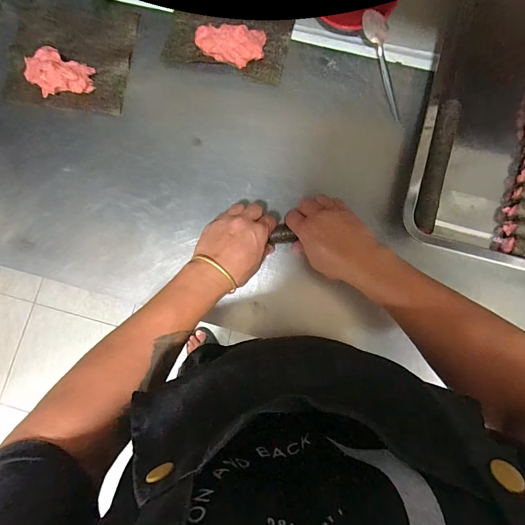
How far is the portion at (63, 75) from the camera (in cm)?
53.9
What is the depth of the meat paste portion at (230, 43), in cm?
53.5
